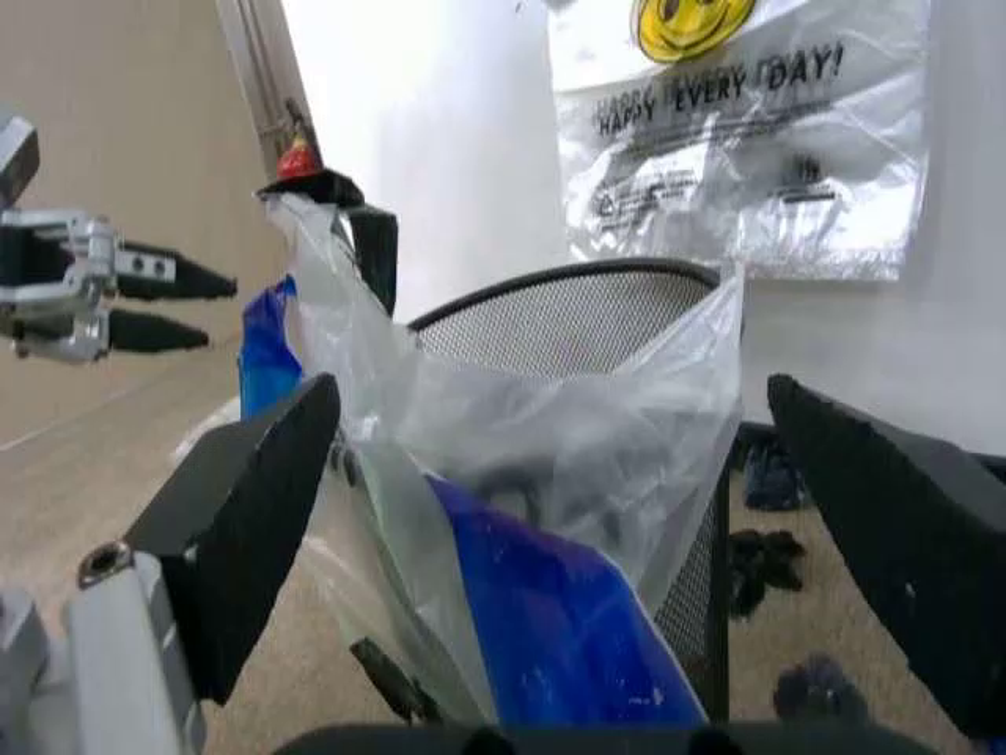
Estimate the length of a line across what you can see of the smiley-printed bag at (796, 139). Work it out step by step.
Physical size ≈ 31.9 cm
Opposite edges: (560, 139), (925, 139)
Size in the image = 925 − 560 = 365 px
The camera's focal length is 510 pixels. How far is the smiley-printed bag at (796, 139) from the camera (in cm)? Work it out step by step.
Depth = focal length × physical size / size in the image = 510 × 31.9 / 365 = 44.6 cm
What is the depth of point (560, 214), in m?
0.670
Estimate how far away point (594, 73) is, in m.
0.516
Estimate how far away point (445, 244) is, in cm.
84.5
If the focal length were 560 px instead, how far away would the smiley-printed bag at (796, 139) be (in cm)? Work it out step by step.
Depth = focal length × physical size / size in the image = 560 × 31.9 / 365 = 48.9 cm
